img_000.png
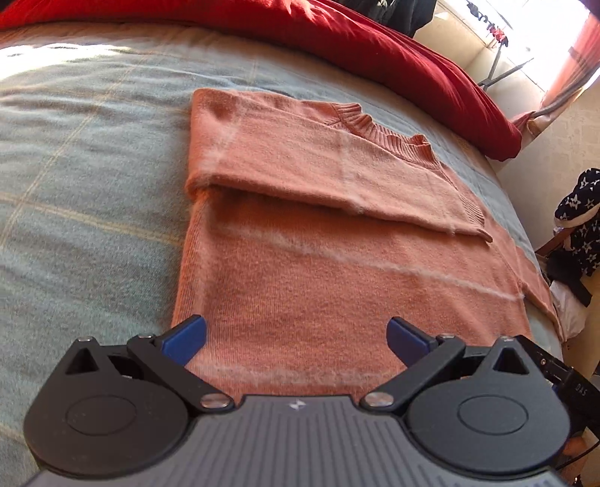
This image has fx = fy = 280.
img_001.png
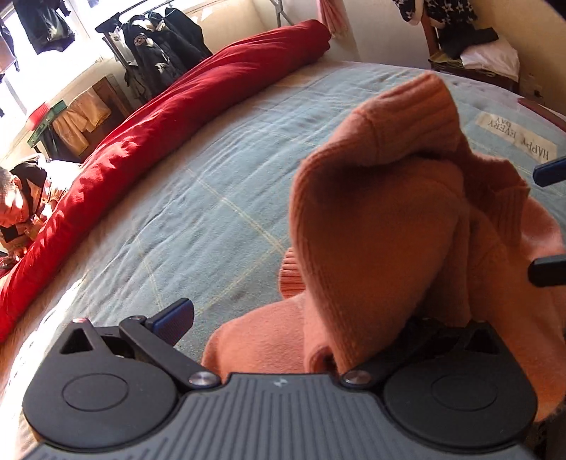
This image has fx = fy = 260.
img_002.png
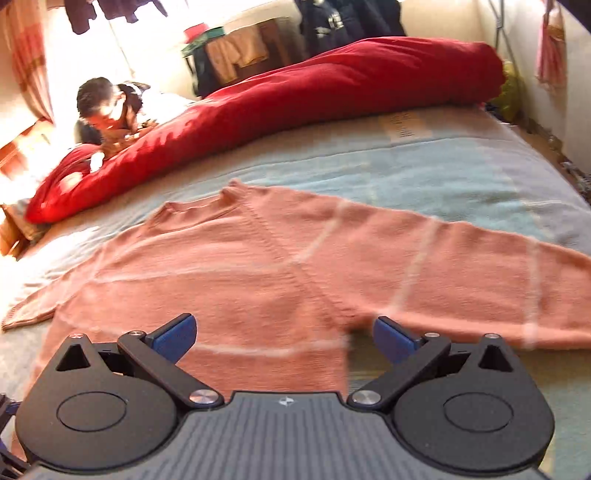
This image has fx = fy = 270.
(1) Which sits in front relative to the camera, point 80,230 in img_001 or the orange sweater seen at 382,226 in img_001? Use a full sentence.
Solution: Comparing point 80,230 in img_001 and the orange sweater seen at 382,226 in img_001, the smaller distance from the camera belongs to the orange sweater seen at 382,226 in img_001.
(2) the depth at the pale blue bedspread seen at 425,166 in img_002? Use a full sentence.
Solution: The estimated depth of the pale blue bedspread seen at 425,166 in img_002 from the camera is 0.332 m.
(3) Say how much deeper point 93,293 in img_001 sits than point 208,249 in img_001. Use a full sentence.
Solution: Point 93,293 in img_001 is farther from the camera than point 208,249 in img_001 by 0.054 m.
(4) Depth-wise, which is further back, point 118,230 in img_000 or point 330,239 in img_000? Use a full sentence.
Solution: In terms of distance to the camera, between point 118,230 in img_000 and point 330,239 in img_000 the larger belongs to point 330,239 in img_000.
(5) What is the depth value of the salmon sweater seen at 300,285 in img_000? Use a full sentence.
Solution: The estimated depth of the salmon sweater seen at 300,285 in img_000 from the camera is 0.185 m.
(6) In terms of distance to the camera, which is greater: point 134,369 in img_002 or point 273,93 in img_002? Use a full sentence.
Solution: For point 134,369 in img_002 versus point 273,93 in img_002, the deeper object is point 273,93 in img_002.
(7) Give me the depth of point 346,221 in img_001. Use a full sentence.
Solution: The distance between the lens and point 346,221 in img_001 is 0.082 m.
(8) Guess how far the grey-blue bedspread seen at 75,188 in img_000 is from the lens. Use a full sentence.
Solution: The image puts the grey-blue bedspread seen at 75,188 in img_000 at a depth of 0.155 m.
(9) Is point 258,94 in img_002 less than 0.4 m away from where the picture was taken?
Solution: no
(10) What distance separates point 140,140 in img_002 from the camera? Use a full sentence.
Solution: Looking through the camera, point 140,140 in img_002 is about 0.676 m away.
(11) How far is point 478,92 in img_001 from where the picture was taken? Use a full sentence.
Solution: Along the camera's viewing axis, point 478,92 in img_001 is 0.378 m out.
